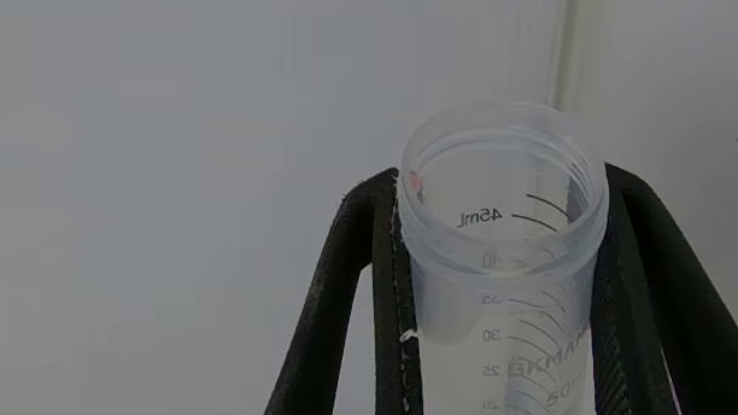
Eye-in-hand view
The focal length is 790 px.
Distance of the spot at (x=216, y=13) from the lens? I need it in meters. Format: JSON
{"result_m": 0.254}
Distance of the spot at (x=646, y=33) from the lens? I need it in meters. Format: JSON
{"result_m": 0.250}
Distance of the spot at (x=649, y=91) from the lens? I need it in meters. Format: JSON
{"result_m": 0.255}
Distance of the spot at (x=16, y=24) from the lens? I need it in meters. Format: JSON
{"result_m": 0.240}
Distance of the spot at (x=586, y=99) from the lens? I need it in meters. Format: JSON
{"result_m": 0.297}
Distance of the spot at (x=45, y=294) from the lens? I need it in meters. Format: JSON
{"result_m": 0.305}
